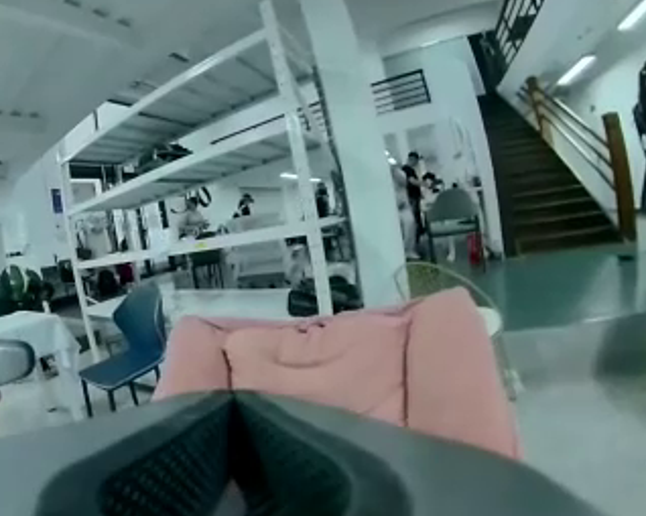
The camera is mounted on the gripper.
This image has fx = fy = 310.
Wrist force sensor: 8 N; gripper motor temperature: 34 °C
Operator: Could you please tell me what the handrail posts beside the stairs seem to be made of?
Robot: They appear to be made of wood.
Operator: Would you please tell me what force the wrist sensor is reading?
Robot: 8 N
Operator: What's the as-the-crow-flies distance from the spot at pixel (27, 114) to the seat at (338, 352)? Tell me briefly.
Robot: Somewhere around 4.14 meters.
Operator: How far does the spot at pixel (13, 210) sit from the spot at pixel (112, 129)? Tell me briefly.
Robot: Estimated: 3.75 meters.
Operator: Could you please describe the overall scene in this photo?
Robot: This is a busy indoor space, perhaps a workshop or studio, with a padded pink object in front of the dark gripper. Behind it are a tall white shelving unit, several chairs and a white pillar, with a few people in the background. A staircase with a railing rises on the right.
